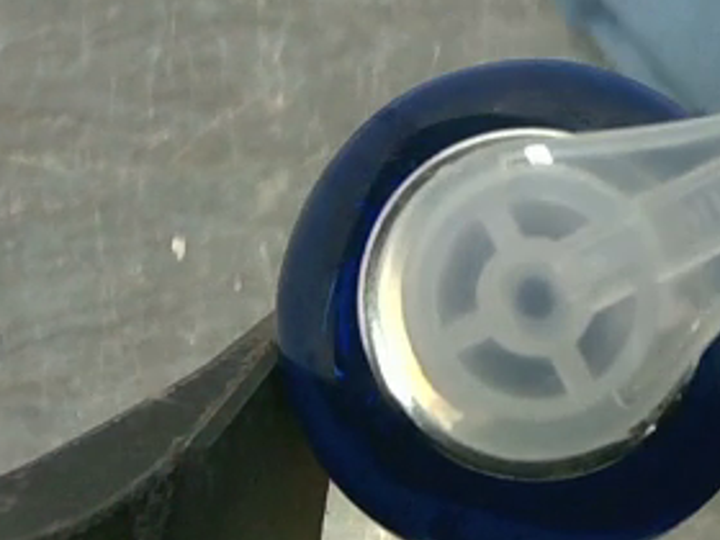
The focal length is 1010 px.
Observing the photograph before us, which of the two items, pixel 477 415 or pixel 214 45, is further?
pixel 214 45

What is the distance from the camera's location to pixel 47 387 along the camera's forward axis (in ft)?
1.66

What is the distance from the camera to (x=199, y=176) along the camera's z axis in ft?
1.66

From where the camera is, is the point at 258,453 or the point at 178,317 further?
the point at 178,317

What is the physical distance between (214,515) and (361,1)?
43.8cm

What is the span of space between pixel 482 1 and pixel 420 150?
0.40m

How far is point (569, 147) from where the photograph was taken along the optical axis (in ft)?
0.35

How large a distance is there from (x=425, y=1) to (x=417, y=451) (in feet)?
1.36

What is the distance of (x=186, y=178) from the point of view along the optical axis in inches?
19.95

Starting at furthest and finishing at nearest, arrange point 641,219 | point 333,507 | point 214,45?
point 214,45, point 333,507, point 641,219

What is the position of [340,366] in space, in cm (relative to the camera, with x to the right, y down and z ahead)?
(-0.2, 1.0, 11.4)

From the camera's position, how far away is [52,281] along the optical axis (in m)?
0.51

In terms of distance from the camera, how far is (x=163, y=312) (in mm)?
499

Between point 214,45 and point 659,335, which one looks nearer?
point 659,335

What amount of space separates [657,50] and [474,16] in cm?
10.6

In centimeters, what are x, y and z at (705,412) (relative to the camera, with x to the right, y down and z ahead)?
(3.8, 1.6, 10.7)

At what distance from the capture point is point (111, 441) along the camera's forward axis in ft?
0.32

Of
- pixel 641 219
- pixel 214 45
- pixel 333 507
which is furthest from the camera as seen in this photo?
pixel 214 45

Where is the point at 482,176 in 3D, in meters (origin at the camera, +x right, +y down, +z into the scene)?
(0.013, -0.010, 0.108)

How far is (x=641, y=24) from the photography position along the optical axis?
0.42m

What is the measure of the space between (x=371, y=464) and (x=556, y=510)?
0.068ft

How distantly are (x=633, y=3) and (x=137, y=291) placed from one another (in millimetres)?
267

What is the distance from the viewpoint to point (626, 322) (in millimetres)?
104
